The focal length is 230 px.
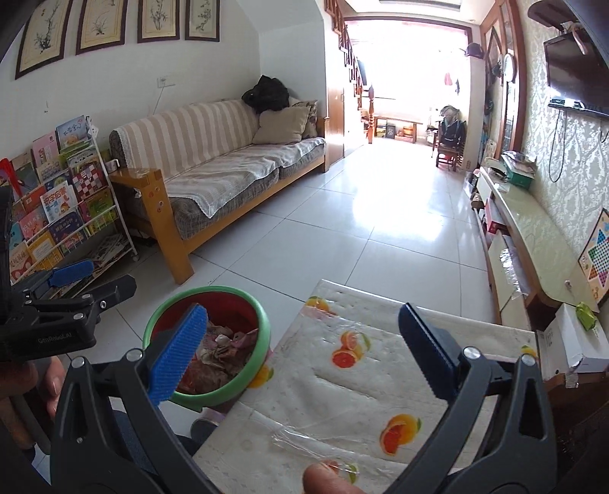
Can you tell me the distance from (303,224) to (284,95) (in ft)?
4.664

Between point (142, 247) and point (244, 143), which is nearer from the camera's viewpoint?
point (142, 247)

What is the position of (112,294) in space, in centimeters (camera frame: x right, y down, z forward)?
(-12.8, 3.8, 11.5)

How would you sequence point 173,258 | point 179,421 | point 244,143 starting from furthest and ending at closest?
point 244,143 → point 173,258 → point 179,421

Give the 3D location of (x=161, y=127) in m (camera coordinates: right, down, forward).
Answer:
(-0.947, -0.741, 1.234)

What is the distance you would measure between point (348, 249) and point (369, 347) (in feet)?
3.214

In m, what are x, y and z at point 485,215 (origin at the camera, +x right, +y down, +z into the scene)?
(1.314, -0.166, 1.306)

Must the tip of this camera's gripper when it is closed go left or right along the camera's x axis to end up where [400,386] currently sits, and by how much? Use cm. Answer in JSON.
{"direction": "right", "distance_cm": 15.3}

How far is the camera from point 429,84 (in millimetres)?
3080

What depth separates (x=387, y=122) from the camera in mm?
4245

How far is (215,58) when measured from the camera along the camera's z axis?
163.3 cm

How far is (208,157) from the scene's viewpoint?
1659 millimetres

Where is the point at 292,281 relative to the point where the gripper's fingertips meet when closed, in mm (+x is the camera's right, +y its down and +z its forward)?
(-52, 171, 996)

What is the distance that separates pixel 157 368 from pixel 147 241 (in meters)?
1.673

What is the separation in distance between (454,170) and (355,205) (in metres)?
1.996

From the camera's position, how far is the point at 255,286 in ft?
3.609

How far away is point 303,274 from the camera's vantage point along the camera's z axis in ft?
3.796

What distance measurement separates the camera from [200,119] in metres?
1.489

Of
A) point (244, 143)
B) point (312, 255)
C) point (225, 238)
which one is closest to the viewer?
point (312, 255)

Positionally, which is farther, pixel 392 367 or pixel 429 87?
pixel 429 87

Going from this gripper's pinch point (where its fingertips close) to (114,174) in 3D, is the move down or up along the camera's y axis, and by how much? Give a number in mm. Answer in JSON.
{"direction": "up", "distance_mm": 405}

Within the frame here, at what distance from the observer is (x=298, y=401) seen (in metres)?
0.286

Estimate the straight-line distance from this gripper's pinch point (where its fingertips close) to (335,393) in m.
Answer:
0.263

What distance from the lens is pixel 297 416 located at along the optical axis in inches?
10.46

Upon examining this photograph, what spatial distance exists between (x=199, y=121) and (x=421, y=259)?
1795 millimetres

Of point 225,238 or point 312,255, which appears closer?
point 312,255

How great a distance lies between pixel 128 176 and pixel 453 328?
4.347 ft
